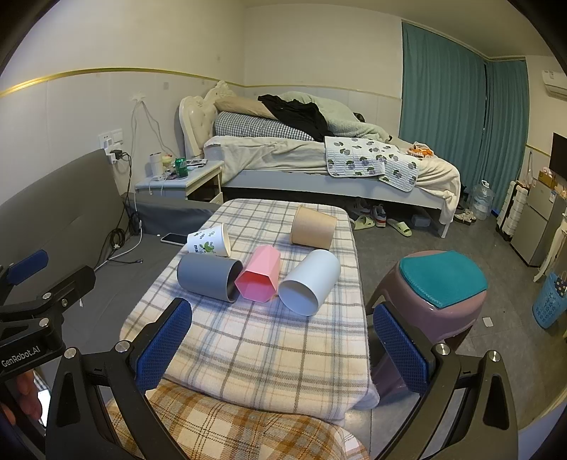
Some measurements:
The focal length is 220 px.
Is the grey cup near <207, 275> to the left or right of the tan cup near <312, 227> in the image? left
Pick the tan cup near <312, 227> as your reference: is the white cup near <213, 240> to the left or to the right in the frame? left
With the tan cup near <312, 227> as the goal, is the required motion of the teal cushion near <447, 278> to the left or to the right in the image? left
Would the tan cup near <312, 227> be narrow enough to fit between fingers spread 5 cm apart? no
